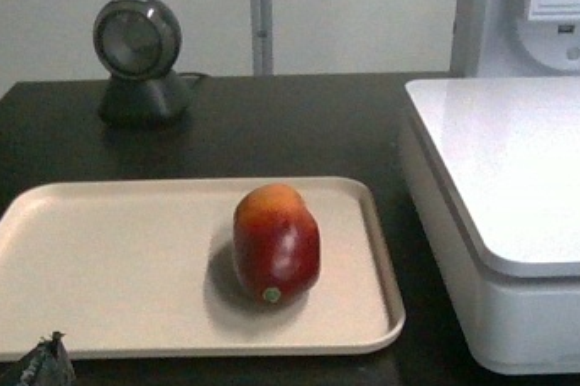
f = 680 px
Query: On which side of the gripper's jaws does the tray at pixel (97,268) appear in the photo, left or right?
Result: Left
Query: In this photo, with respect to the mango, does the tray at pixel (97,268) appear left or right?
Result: Left
